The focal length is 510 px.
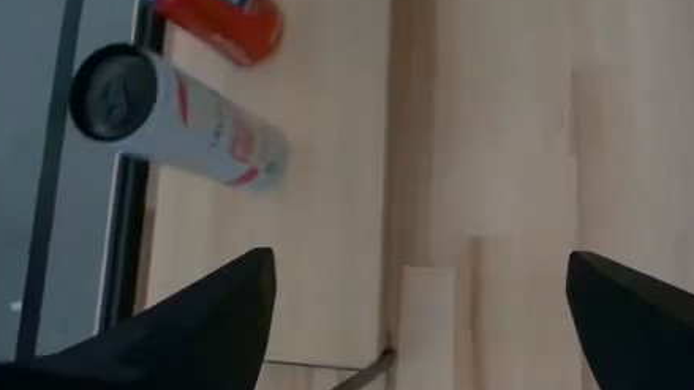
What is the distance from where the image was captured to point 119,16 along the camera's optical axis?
5.673 ft

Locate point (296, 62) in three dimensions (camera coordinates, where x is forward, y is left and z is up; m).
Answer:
(0.424, 0.041, 0.109)

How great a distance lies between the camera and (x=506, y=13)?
422 millimetres

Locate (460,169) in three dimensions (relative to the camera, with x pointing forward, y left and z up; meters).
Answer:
(0.414, -0.094, 0.021)

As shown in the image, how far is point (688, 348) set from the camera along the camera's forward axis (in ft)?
0.229

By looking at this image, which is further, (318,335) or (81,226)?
(81,226)

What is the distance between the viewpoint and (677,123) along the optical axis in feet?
1.204

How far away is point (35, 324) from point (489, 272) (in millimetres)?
1632

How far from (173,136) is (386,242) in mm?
196

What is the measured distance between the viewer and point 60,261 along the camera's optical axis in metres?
1.617

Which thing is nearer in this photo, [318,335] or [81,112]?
[81,112]

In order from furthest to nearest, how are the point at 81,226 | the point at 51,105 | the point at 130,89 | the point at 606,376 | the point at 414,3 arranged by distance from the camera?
1. the point at 51,105
2. the point at 81,226
3. the point at 414,3
4. the point at 130,89
5. the point at 606,376

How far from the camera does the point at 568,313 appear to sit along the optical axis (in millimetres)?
371

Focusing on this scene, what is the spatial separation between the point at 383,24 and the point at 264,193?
0.164 metres

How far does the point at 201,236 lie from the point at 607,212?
0.320 metres

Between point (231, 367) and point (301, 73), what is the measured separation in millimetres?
362

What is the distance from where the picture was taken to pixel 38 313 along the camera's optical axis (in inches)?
63.40

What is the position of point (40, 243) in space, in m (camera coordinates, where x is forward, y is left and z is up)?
(1.656, 0.946, -0.151)

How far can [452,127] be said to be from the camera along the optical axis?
42.1cm

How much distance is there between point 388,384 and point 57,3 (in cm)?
194.8

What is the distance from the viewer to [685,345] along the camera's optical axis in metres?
0.070

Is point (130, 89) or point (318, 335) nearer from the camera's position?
point (130, 89)

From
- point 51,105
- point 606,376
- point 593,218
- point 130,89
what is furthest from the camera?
point 51,105
